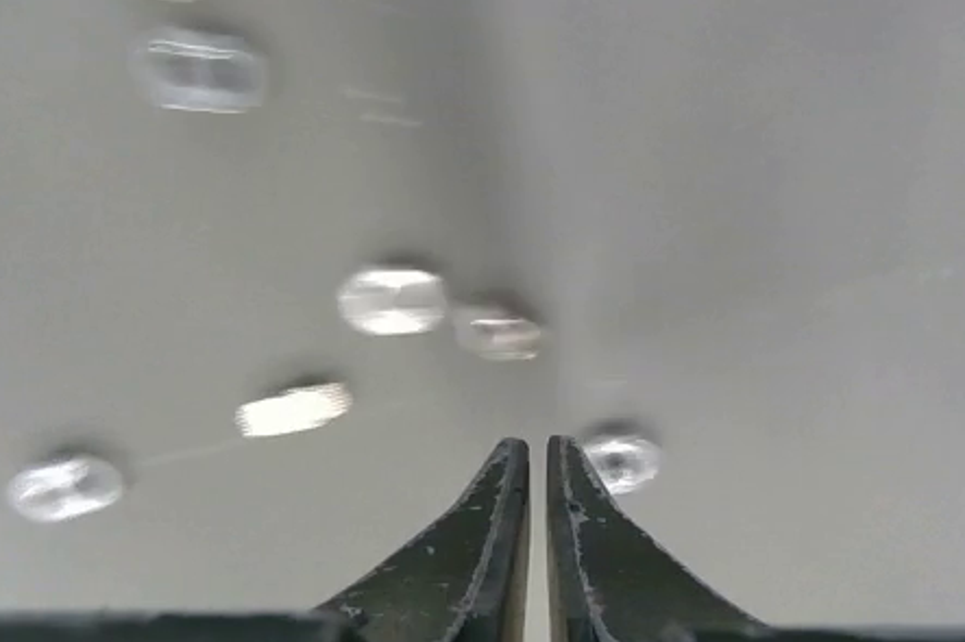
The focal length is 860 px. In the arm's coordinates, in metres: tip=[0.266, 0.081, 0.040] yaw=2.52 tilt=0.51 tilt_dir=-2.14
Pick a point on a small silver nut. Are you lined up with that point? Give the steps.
Small silver nut: pixel (624, 455)
Spot straight below the gripper: (541, 387)
Error right in the image ≈ 0.017 m
Error up in the image ≈ -0.016 m
Image right, in the arm's axes = (cos(yaw), sin(yaw)) = (cos(2.52), sin(2.52)) = (-0.813, 0.582)
Image up, in the arm's axes = (-sin(yaw), cos(yaw)) = (-0.582, -0.813)
Move = error right × image right + error up × image up = 0.017 × (-0.813, 0.582) + (-0.016) × (-0.582, -0.813) = (-0.005, 0.023) m
Goal = tip + move = (0.266, 0.081) + (-0.005, 0.023) = (0.261, 0.104) m
Length of the move = √((-0.005)² + 0.023²) = 0.024 m
Lined up (within 0.02 m)? 0.024 ≥ 0.02, so no
